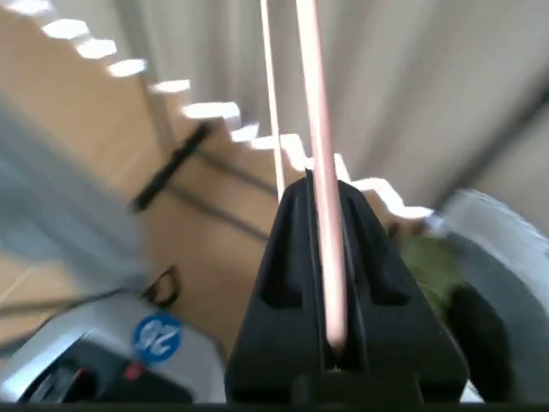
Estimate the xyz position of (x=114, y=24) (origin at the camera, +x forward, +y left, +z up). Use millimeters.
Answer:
(1162, 488, 556)

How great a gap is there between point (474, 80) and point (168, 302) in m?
0.928

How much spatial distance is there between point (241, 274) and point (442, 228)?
21.47 inches

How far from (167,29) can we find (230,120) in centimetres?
32.9

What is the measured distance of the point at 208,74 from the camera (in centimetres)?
114.3

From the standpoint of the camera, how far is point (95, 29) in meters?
1.215

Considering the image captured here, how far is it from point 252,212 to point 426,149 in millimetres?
530

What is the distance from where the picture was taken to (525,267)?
0.764 metres

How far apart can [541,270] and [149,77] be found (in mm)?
1241

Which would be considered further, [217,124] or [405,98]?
[217,124]

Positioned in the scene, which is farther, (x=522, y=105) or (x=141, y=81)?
(x=141, y=81)

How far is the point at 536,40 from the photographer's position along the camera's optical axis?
2.110 feet

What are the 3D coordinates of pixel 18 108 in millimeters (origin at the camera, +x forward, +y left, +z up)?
(1264, 843, 323)

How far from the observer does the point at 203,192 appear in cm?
116.0

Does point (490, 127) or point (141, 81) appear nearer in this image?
point (490, 127)

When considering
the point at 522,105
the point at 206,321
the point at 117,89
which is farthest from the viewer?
the point at 117,89

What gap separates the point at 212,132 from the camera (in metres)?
1.249

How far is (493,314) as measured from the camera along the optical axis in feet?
2.945

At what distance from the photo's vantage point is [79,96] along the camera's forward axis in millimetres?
1277

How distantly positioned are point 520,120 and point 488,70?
15.4cm

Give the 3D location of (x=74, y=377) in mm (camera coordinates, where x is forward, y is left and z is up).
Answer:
(748, 393, -338)

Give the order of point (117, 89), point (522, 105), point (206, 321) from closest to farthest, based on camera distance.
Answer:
point (522, 105)
point (206, 321)
point (117, 89)

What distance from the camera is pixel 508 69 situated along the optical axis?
70.9 cm
